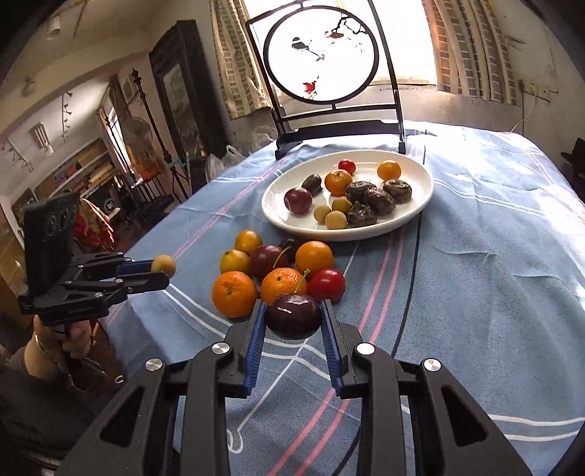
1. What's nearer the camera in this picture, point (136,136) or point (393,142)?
Going with point (393,142).
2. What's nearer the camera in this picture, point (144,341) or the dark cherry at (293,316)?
Going with the dark cherry at (293,316).
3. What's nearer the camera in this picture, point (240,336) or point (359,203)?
Going with point (240,336).
